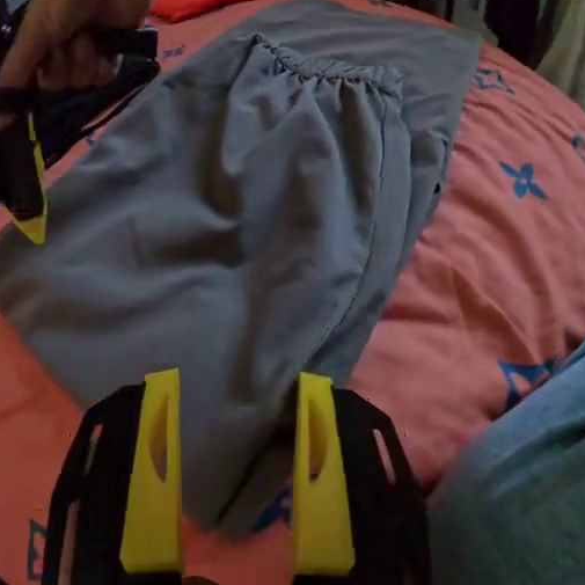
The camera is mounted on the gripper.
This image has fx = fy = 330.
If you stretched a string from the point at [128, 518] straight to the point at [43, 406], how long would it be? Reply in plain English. Going straight from the point at [128, 518] to the point at [43, 406] covers 218 millimeters.
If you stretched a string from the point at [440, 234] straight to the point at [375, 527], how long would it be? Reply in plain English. Going straight from the point at [440, 234] to the point at [375, 527] covers 234 millimeters.
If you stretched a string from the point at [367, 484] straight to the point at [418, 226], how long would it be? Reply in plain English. Going straight from the point at [367, 484] to the point at [418, 226] covers 214 millimeters.
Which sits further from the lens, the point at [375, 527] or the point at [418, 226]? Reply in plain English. In terms of distance to the camera, between the point at [418, 226] and the point at [375, 527] the larger belongs to the point at [418, 226].
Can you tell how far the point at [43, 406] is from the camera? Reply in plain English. Along the camera's viewing axis, the point at [43, 406] is 197 millimeters out.
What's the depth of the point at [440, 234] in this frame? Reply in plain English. The picture puts the point at [440, 234] at a depth of 251 millimeters.
